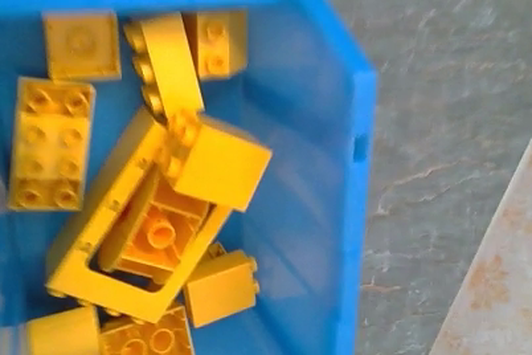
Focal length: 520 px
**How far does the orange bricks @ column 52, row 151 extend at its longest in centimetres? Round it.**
Probably 6 centimeters.

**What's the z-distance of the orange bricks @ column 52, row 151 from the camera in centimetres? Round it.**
It's roughly 24 centimeters from the lens.

